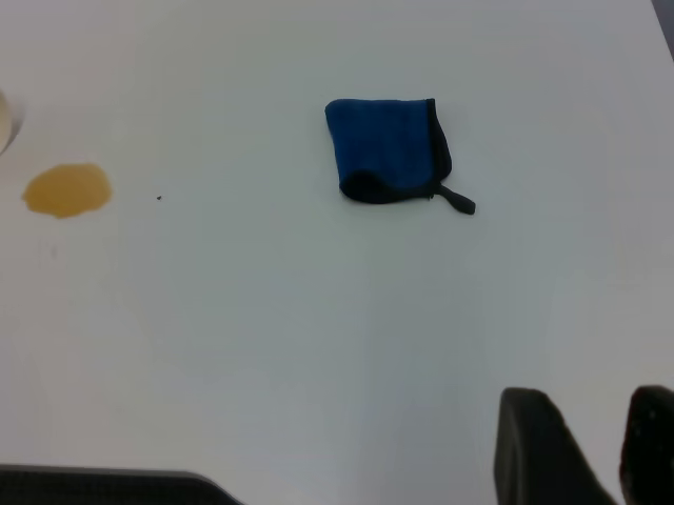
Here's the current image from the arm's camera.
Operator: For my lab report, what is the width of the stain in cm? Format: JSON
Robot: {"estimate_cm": 7.5}
